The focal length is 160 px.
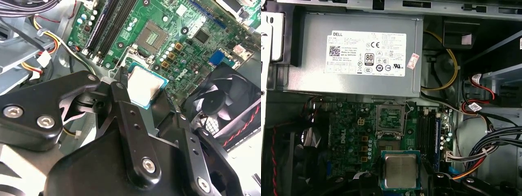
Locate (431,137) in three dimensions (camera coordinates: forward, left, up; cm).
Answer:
(29.7, -7.4, -6.9)

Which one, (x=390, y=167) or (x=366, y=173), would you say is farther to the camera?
(x=390, y=167)

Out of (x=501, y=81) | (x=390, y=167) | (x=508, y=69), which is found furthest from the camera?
(x=501, y=81)

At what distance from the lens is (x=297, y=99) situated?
0.209m

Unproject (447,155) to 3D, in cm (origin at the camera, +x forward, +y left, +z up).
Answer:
(27.9, -9.7, -9.7)

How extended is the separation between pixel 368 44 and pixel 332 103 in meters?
0.178

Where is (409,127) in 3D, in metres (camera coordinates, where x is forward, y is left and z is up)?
(0.304, -0.035, -0.052)

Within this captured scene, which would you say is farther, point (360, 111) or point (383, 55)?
point (360, 111)

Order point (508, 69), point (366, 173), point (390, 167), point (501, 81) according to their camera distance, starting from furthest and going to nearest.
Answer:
1. point (501, 81)
2. point (508, 69)
3. point (390, 167)
4. point (366, 173)

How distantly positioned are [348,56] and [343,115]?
168 mm

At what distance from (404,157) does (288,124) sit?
0.455 ft

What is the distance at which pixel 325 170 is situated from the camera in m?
0.246

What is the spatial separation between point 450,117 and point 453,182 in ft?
0.687

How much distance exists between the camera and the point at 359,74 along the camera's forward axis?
0.517ft

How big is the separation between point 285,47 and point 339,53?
4.7cm

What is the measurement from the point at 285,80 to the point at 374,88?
86mm

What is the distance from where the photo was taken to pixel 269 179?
0.146m

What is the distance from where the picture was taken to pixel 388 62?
158 millimetres

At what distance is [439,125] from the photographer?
27.5 centimetres

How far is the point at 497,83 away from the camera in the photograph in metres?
0.305

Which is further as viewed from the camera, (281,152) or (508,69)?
(508,69)

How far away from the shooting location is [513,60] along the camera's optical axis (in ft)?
0.611

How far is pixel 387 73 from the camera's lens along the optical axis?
0.519ft
